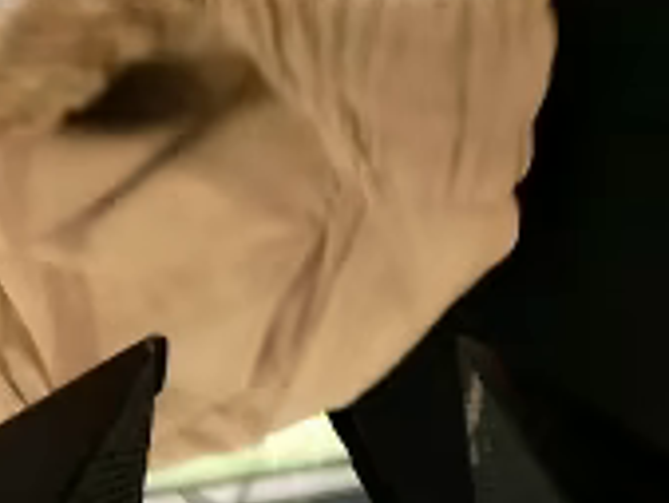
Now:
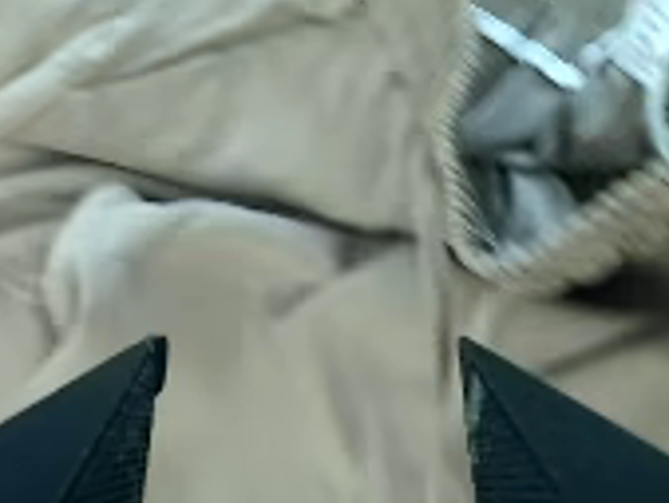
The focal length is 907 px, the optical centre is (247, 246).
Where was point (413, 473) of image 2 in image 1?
[1, 351]
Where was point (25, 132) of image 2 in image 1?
out of view
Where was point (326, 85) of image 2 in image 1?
out of view
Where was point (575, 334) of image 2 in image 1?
[106, 163]
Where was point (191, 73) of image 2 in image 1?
out of view
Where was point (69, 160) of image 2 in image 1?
out of view
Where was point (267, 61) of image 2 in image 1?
out of view
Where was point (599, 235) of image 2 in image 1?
[16, 63]
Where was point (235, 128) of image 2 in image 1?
out of view
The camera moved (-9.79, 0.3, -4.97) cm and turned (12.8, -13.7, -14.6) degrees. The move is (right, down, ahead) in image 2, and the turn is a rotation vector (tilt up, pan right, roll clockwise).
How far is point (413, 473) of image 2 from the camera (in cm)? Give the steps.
In image 1: (1, 351)
Lens distortion: small
Corrected for the turn = (1, 351) rotated by (-12.8, 13.7, 14.6) degrees = (172, 516)
Parallax in x = 172 - 413 = -241 px
Pixels from centre = 172 - 247 = -75 px
Depth = (focal length · move right - pixels from centre · move ahead) / parallax = (907 · (-9.79) - (-75) · (-4.97)) / (-241) = (-8879.53 - 372.75) / (-241) = -9252.28 / (-241) = 38.4 cm
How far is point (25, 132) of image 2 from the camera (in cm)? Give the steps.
In image 1: out of view, so can't triangulate
Estimated depth ≈ 44.4 cm
